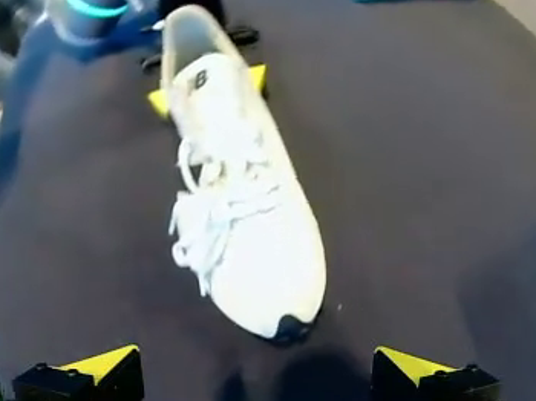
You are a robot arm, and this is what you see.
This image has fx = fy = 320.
For the shoe @ (x=244, y=225), the width is 8.5 cm.
